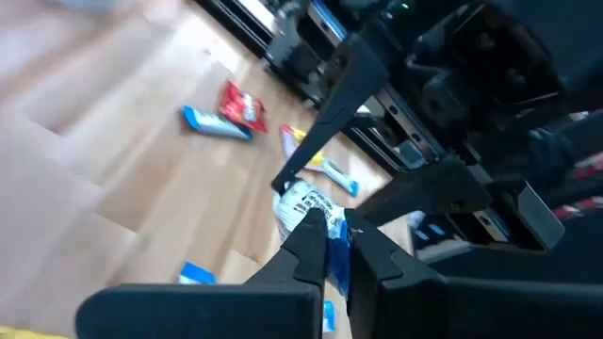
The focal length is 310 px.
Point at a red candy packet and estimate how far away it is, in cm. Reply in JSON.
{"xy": [241, 107], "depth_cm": 40.8}
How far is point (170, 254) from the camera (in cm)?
27.0
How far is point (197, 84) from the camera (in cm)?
39.5
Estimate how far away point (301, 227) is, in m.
0.086
